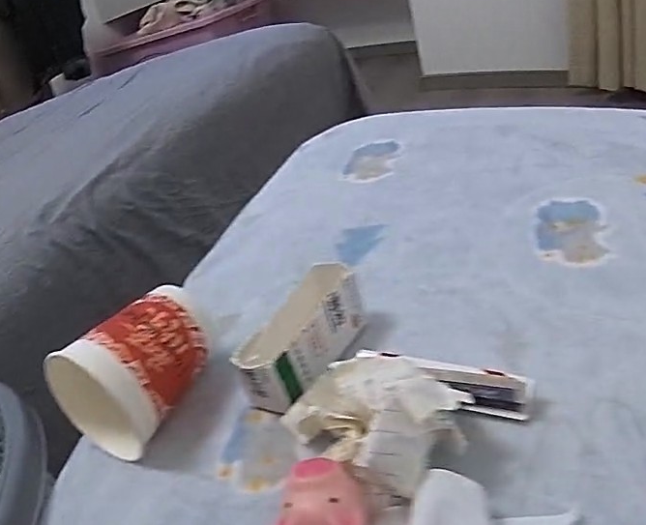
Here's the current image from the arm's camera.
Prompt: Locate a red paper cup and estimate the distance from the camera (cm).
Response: x=133, y=365, 28 cm

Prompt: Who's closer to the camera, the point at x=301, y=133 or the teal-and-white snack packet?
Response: No teal-and-white snack packet in this image.

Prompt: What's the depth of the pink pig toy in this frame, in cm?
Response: 20 cm.

